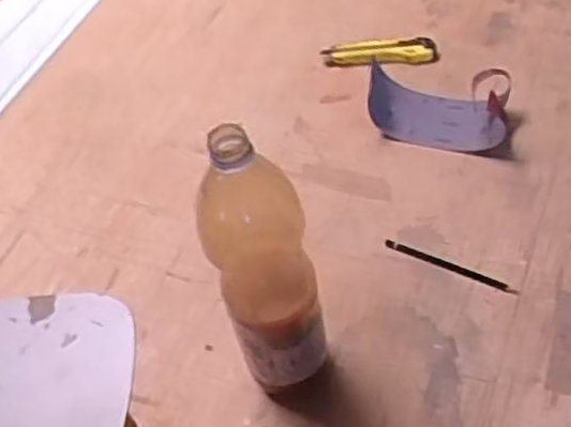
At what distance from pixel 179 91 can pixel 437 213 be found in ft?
1.483

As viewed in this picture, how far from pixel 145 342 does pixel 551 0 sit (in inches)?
30.80

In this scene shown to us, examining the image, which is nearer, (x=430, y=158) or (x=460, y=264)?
(x=460, y=264)

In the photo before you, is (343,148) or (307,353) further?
(343,148)

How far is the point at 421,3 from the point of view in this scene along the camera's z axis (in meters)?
1.167

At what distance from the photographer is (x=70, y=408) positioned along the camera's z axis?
41.6cm

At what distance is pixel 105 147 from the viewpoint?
42.34 inches

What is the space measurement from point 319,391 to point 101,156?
0.484m

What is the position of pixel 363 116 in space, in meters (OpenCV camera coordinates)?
(0.107, -0.130, 1.014)

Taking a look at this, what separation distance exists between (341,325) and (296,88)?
398 millimetres

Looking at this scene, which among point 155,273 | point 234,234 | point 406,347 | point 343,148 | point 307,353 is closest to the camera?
point 234,234

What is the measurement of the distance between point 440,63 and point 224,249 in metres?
0.597

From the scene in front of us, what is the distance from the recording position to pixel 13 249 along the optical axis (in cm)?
94.7

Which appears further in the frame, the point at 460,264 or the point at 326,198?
the point at 326,198

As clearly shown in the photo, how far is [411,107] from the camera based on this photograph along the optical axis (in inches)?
40.17

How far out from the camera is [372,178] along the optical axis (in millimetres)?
957

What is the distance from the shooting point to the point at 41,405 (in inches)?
16.58

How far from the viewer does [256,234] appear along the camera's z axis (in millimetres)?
608

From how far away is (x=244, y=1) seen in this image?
125.1cm

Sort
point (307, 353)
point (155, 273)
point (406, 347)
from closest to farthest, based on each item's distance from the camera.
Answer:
point (307, 353) → point (406, 347) → point (155, 273)

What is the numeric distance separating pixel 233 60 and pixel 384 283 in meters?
0.478

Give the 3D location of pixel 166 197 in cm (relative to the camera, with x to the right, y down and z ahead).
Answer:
(-15.2, -1.9, 98.9)

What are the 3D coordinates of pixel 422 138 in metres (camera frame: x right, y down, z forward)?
(0.183, -0.099, 0.990)
